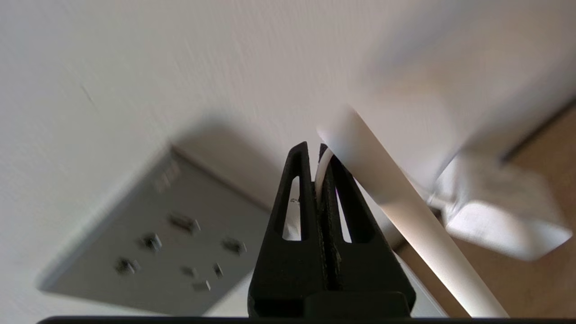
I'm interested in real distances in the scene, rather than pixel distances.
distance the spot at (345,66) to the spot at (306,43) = 2.7 centimeters
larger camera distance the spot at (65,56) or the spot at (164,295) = the spot at (164,295)
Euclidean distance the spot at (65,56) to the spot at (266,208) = 12.1 centimeters
